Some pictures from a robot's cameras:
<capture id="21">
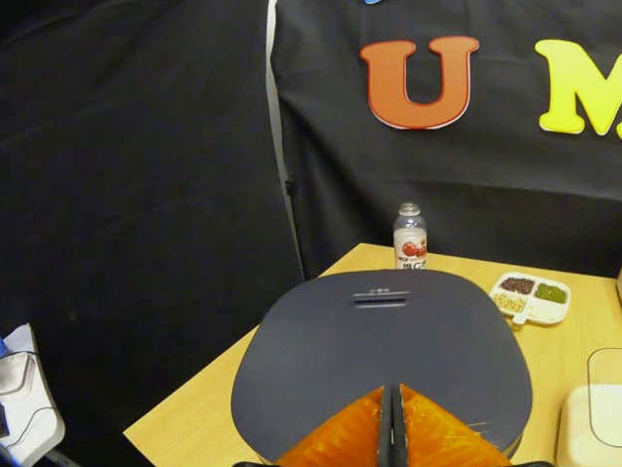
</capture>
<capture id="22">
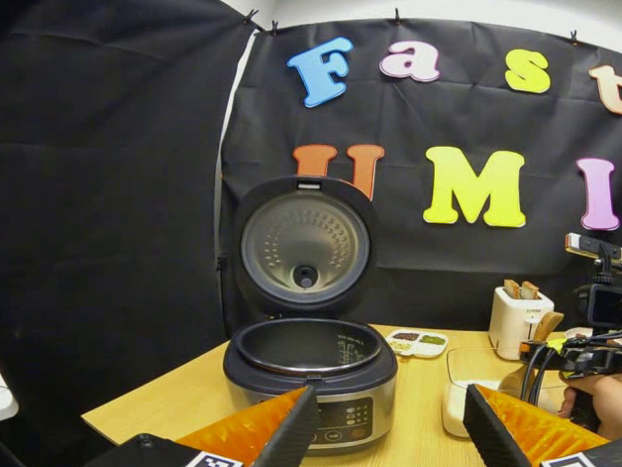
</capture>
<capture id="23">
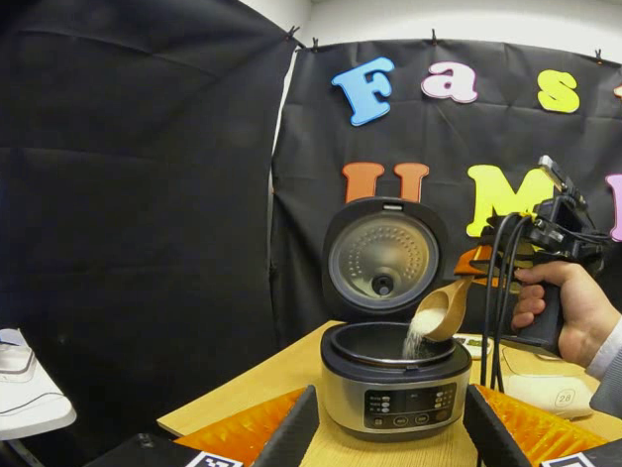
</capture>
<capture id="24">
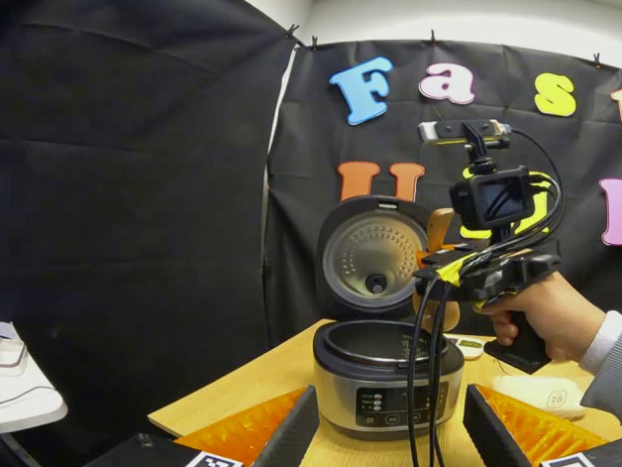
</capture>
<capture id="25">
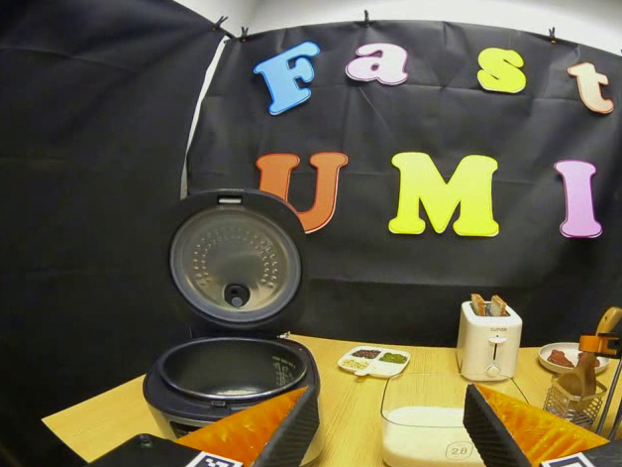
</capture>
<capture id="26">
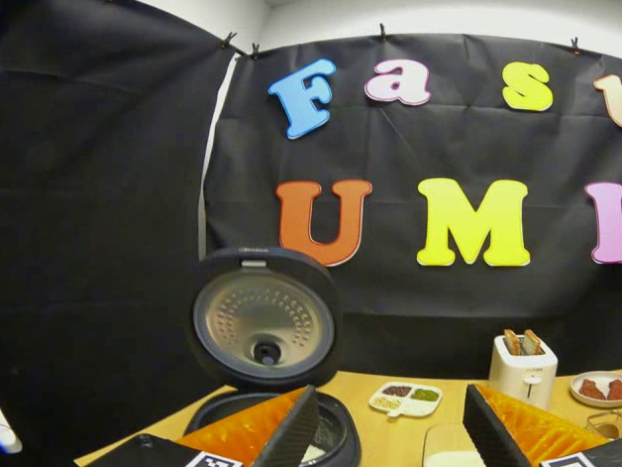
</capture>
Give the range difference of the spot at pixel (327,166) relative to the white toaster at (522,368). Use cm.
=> 54.8cm
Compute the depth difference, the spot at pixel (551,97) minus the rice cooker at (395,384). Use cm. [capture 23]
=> 49.1cm
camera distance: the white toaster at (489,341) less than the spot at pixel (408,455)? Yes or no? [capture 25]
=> No
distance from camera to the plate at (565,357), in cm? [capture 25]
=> 48.2cm
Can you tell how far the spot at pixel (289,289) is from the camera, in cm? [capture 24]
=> 114.2cm
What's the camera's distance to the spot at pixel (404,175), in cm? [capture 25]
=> 89.1cm
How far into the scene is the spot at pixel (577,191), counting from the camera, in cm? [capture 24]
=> 77.8cm
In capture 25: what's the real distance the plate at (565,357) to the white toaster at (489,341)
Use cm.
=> 24.5cm
